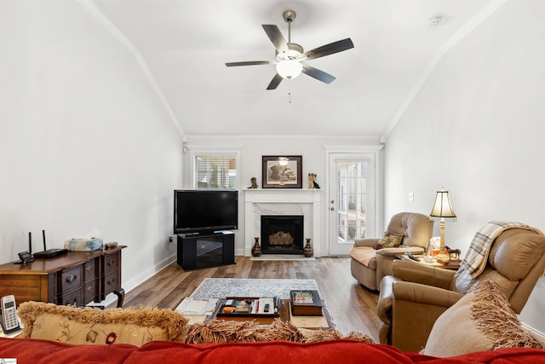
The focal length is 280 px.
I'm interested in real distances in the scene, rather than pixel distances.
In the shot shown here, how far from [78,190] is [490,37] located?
170 inches

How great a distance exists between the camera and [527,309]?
2.42 metres

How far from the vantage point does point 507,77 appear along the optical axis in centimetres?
259

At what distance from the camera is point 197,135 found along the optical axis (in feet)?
18.0

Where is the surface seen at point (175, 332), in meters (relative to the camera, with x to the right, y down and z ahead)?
(-0.25, 0.39, 0.73)

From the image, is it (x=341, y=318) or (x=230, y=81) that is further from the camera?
(x=230, y=81)

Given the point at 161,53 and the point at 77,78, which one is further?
the point at 161,53

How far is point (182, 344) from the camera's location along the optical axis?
0.62 metres

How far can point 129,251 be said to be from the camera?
3.53 m

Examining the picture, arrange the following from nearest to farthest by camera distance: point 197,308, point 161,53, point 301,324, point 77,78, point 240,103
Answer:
point 301,324, point 197,308, point 77,78, point 161,53, point 240,103

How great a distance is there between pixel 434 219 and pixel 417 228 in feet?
1.40

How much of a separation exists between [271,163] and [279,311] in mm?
3731

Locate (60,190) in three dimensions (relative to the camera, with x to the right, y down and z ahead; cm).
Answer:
(-188, 8, 248)

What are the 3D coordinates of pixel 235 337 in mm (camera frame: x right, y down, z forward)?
(-94, 393, 712)

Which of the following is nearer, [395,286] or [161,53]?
[395,286]

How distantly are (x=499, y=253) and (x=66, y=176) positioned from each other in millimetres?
3500

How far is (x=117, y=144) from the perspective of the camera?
10.8 feet

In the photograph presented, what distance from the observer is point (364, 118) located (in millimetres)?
4965

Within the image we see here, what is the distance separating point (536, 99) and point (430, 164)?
1.60m

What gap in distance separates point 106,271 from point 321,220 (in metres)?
3.86

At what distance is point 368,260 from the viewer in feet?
11.5

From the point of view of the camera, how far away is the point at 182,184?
217 inches

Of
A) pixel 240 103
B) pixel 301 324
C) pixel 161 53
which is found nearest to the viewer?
pixel 301 324
